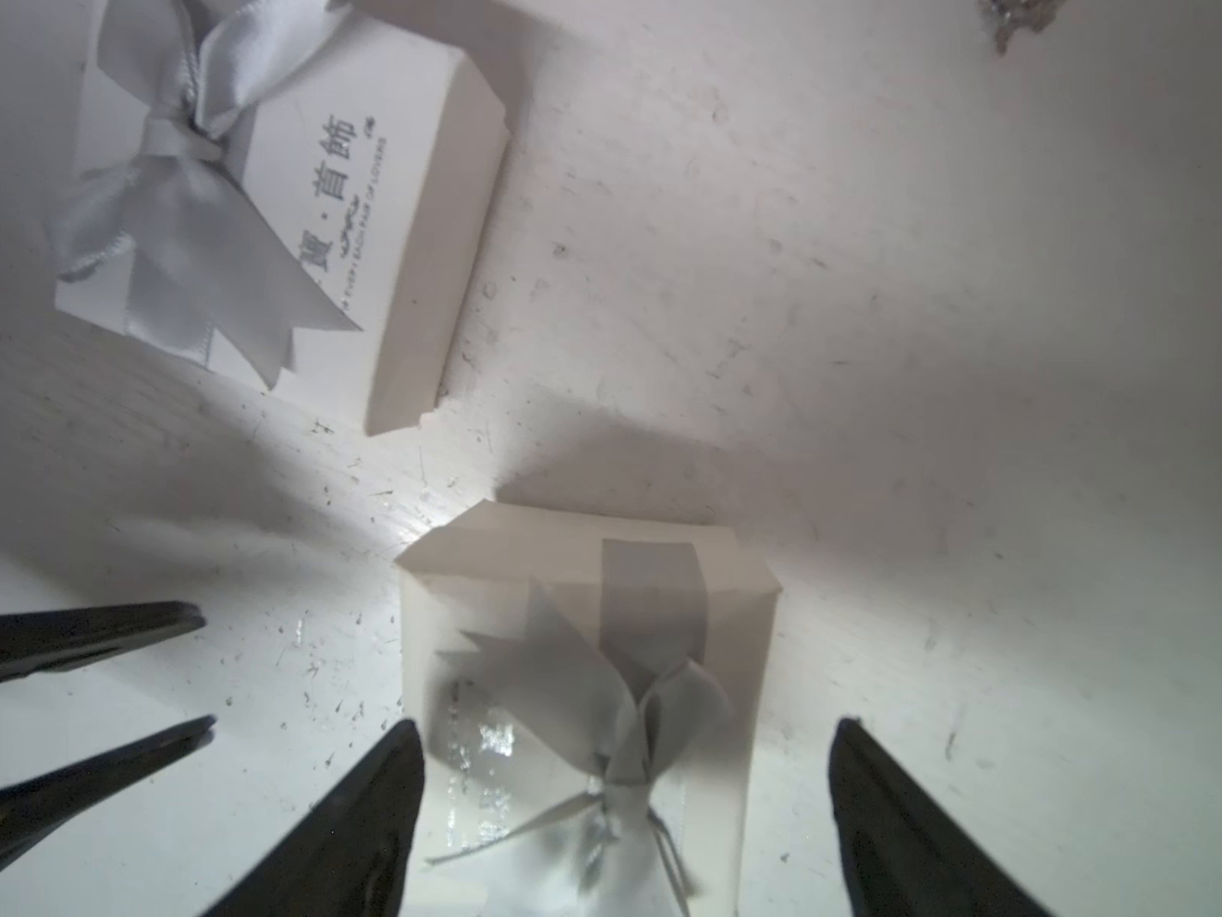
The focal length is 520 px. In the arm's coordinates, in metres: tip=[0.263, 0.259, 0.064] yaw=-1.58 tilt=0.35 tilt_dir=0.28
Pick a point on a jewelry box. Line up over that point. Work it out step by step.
Jewelry box: pixel (589, 587)
Where the gripper would land: (630, 746)
Error right in the image ≈ -0.008 m
Error up in the image ≈ 0.026 m
Image right, in the arm's axes = (cos(yaw), sin(yaw)) = (cos(-1.58), sin(-1.58)) = (-0.009, -1.000)
Image up, in the arm's axes = (-sin(yaw), cos(yaw)) = (1.000, -0.009)
Move = error right · image right + error up · image up = -0.008 · (-0.009, -1.000) + 0.026 · (1.000, -0.009) = (0.026, 0.008) m
Target = tip + move = (0.263, 0.259) + (0.026, 0.008) = (0.289, 0.267) m
Distance to move = √(0.026² + 0.008²) = 0.027 m
Lined up to begin with (within 0.02 m)? 0.027 ≥ 0.02, so no
